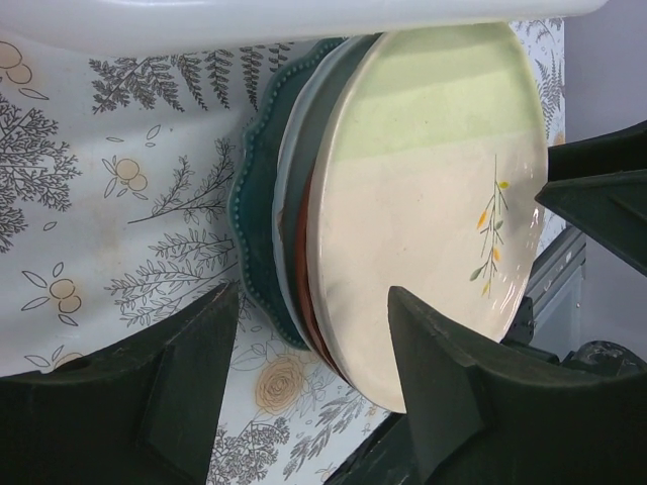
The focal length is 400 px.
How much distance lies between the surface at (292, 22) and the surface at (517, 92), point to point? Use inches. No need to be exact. 8 in
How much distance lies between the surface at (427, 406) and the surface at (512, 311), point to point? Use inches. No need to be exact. 8 in
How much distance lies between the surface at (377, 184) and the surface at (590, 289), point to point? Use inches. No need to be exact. 25 in
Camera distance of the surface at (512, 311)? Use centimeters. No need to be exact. 27 cm
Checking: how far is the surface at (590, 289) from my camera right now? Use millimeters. 639 mm
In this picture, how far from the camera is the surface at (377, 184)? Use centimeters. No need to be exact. 17 cm
